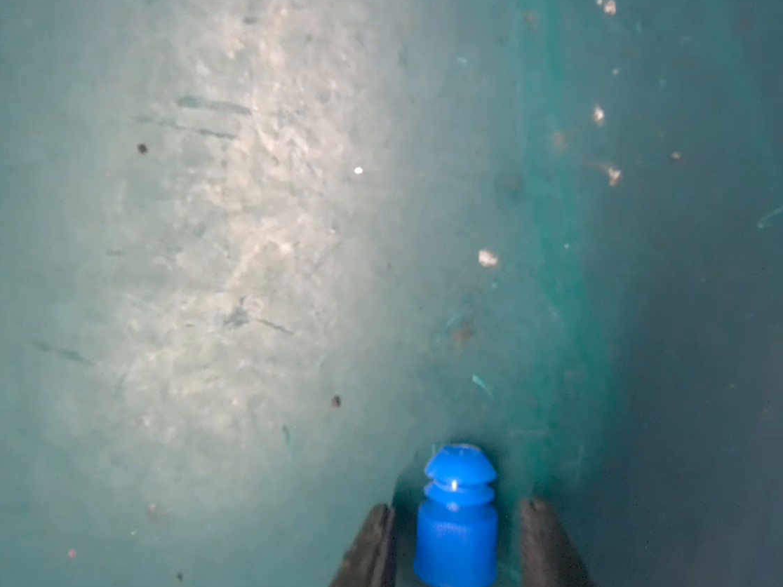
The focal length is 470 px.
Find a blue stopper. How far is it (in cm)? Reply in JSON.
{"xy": [459, 520], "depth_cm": 9.0}
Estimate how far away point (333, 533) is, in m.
0.100
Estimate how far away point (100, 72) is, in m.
0.098
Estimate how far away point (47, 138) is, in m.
0.098
